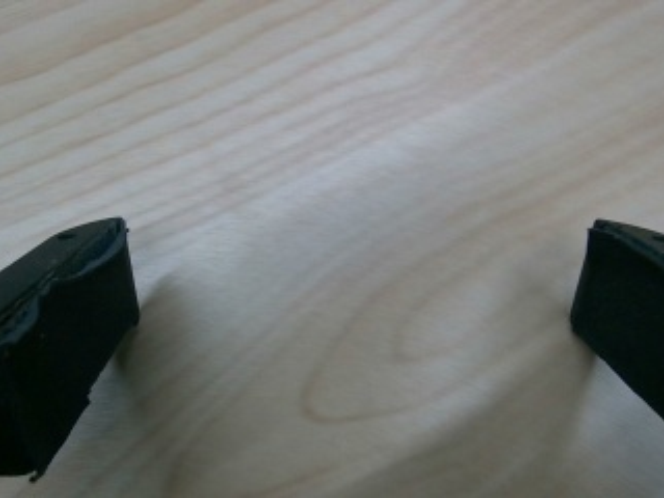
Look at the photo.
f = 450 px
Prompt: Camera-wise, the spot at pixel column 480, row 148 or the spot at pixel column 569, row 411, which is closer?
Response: It looks like the spot at pixel column 569, row 411 is nearer.

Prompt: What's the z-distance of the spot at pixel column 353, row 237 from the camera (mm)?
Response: Depth: 103mm.

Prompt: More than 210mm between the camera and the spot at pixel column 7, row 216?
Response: No.

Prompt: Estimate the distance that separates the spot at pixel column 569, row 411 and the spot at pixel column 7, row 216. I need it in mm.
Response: Estimated: 130mm.

